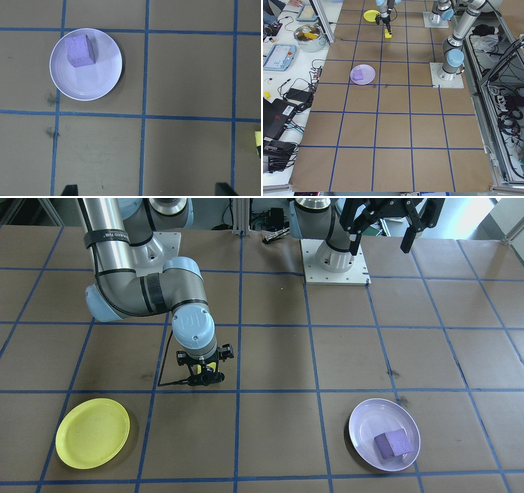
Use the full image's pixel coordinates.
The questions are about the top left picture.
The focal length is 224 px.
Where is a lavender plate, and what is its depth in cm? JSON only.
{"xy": [102, 86], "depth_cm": 61.6}
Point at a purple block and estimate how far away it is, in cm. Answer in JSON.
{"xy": [78, 50], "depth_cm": 57.0}
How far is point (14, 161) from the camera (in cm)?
62.2
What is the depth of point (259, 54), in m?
0.61
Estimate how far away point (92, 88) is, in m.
0.62
